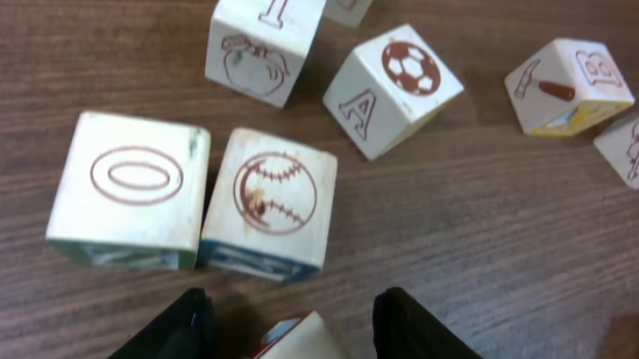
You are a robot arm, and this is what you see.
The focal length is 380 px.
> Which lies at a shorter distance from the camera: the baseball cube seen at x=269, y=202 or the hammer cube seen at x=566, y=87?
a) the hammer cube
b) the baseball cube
b
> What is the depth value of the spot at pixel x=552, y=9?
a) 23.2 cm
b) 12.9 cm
a
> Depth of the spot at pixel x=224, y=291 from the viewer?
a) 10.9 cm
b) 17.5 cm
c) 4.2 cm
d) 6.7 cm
a
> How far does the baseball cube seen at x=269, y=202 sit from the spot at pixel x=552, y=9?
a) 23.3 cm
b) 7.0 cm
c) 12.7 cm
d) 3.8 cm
a
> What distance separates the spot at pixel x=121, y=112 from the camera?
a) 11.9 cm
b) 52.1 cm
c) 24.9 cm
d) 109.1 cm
a
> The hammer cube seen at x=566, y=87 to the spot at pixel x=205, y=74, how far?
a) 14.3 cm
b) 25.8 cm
a
